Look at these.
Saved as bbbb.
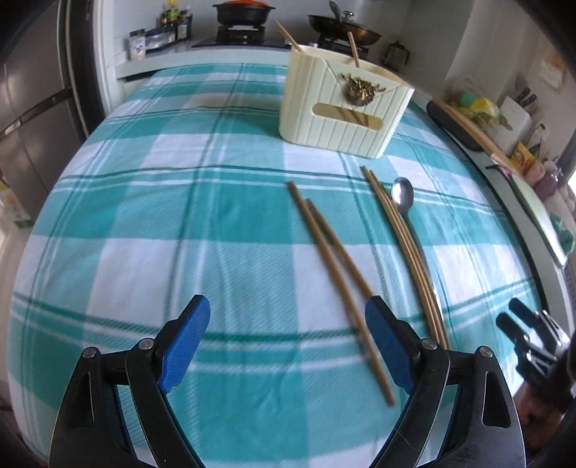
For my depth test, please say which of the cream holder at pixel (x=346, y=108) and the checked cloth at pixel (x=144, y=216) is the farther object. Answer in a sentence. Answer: The cream holder is farther.
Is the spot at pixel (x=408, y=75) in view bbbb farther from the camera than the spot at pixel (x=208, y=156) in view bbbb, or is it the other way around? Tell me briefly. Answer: The spot at pixel (x=408, y=75) in view bbbb, by depth.
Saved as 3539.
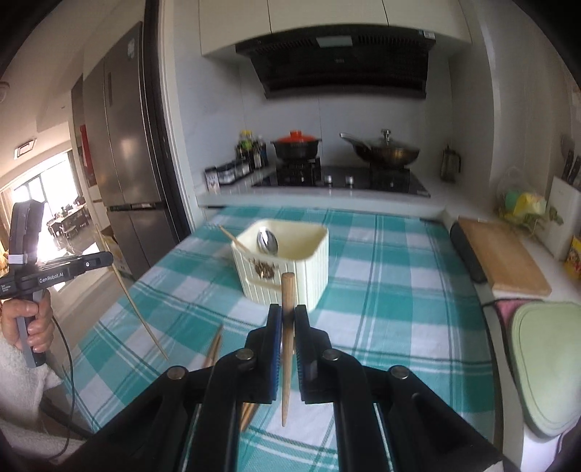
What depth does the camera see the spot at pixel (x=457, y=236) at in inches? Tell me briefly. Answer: 19.4 inches or so.
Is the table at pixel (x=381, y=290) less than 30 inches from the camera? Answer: yes
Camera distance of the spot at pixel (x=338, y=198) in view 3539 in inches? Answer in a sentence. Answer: Its depth is about 29.9 inches.
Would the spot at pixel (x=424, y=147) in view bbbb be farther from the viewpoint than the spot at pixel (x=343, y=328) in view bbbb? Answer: yes
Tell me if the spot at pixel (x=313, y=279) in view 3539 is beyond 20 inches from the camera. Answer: no
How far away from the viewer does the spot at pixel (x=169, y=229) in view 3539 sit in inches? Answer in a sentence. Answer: The depth is 41.8 inches.
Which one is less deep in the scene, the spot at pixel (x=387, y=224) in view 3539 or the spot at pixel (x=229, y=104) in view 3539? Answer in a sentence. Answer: The spot at pixel (x=387, y=224) in view 3539 is closer.
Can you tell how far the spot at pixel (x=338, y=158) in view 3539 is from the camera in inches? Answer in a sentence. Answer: Its depth is about 47.6 inches.
